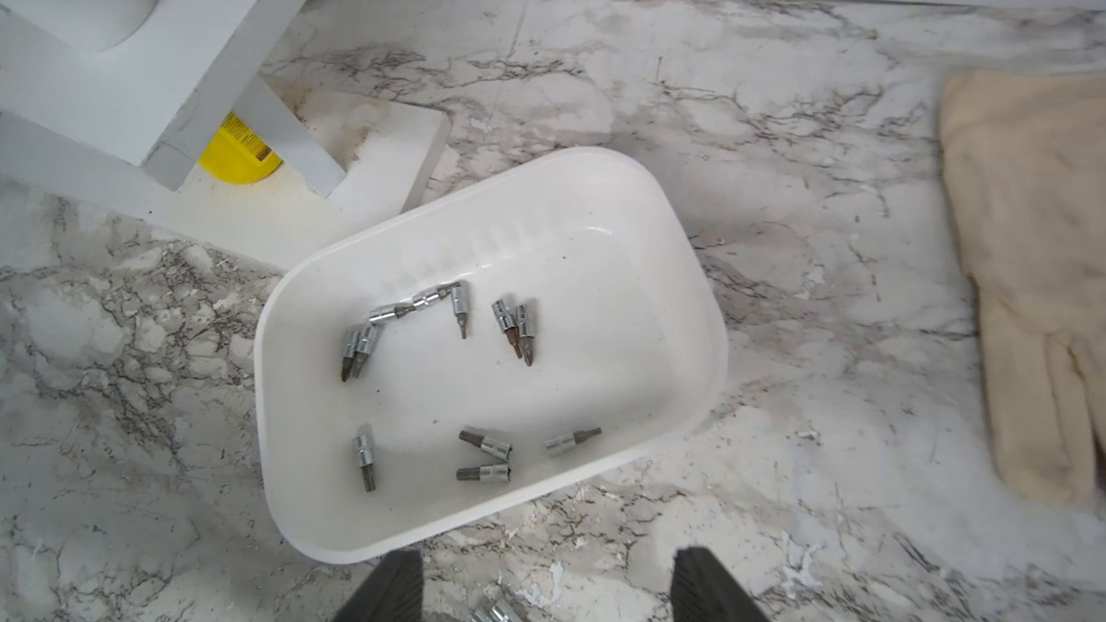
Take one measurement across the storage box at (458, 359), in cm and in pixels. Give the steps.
Physical size: about 24.5 cm
Edge pixels: (258, 440), (698, 264)
Apparent size = sqrt((698 - 258)^2 + (440 - 264)^2) = 474 px
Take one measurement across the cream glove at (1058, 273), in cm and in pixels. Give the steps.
Physical size: about 24.3 cm
Edge pixels: (1058, 73), (1058, 502)
Apparent size = 502 - 73 = 429 px
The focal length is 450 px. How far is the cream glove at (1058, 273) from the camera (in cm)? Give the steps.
Depth = focal length * physical size / apparent size = 450 * 24.3 / 429 = 25.5 cm
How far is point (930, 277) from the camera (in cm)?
26.9
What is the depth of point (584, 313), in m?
0.297
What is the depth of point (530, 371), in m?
0.291
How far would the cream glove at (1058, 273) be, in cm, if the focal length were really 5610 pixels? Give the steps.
Depth = focal length * physical size / apparent size = 5610 * 24.3 / 429 = 317.8 cm
